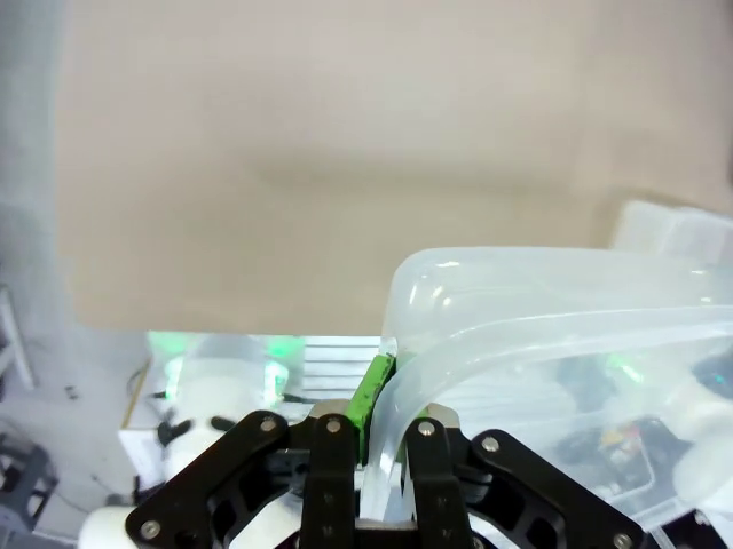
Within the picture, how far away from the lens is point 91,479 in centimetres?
161.4

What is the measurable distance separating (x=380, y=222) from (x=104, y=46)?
0.325 m

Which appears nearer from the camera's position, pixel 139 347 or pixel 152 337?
pixel 152 337

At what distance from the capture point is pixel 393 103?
1.173 ft

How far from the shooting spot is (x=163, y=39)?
296mm

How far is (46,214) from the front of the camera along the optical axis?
1.075m

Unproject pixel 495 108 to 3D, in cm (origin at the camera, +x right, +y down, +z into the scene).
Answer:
(12.6, -17.0, 37.2)

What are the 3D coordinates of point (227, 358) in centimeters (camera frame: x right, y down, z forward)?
(-19.4, 10.8, 54.8)

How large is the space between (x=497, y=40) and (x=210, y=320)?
0.412 metres

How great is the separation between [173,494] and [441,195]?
0.371m

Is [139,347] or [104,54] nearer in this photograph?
[104,54]

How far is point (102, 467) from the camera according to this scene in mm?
1579

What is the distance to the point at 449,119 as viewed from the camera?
37.1 centimetres

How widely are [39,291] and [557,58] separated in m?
1.633

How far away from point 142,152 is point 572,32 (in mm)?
447

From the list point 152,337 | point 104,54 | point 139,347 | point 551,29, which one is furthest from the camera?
point 139,347

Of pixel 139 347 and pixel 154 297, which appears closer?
pixel 154 297

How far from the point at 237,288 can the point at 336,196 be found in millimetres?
139

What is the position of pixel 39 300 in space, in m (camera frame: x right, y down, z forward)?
(-1.205, 0.072, 1.191)

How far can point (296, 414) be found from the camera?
62.0 centimetres

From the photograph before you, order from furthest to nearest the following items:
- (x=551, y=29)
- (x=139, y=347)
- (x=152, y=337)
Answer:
(x=139, y=347) → (x=152, y=337) → (x=551, y=29)

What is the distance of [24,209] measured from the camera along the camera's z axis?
1.049 m

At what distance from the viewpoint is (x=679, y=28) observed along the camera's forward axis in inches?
13.52
